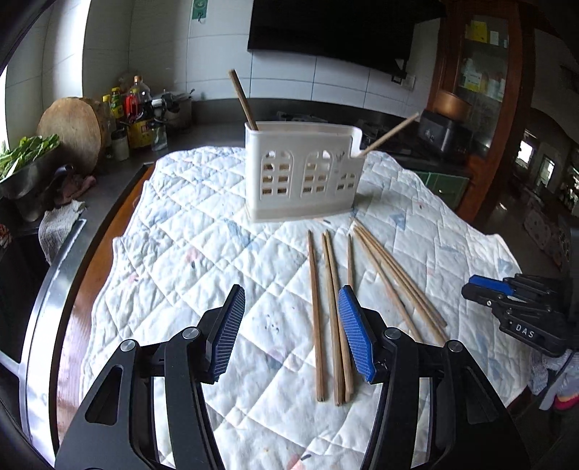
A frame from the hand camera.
- How far back from the lens is the spot at pixel x=157, y=186?
A. 40.1 centimeters
B. 24.8 centimeters
C. 15.3 centimeters
- A
- How far away does the spot at pixel x=329, y=353 sit from the point where this was shot?
A. 19.8 centimeters
B. 41.5 centimeters
C. 9.5 centimeters
- A
- I need to know: is the spot at pixel x=378, y=398 nearer the camera than the spot at pixel x=261, y=180 is?
A. No
B. Yes
- B
- Range to the spot at pixel x=288, y=256?
A. 29.7 centimeters
B. 20.3 centimeters
C. 43.5 centimeters
D. 63.8 centimeters
- A
- how far apart the spot at pixel x=329, y=353 and the spot at pixel x=431, y=171
A. 99.0 centimeters
B. 212.5 centimeters
- A
- the depth at the spot at pixel x=279, y=42?
A. 75.5 centimeters
B. 29.5 centimeters
C. 18.4 centimeters
D. 47.2 centimeters
- A
